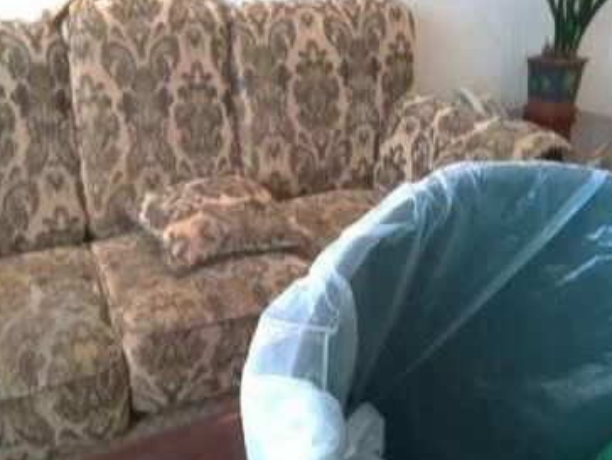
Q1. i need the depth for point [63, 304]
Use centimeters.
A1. Roughly 132.4 centimeters from the viewpoint.

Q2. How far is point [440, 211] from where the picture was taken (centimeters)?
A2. Point [440, 211] sits about 26.4 centimeters away.

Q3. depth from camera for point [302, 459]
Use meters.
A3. Roughly 0.189 meters from the viewpoint.

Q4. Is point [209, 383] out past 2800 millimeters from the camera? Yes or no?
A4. no

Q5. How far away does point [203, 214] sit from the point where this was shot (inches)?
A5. Maybe 58.2 inches.

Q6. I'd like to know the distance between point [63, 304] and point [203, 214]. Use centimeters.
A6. Roughly 40.6 centimeters.

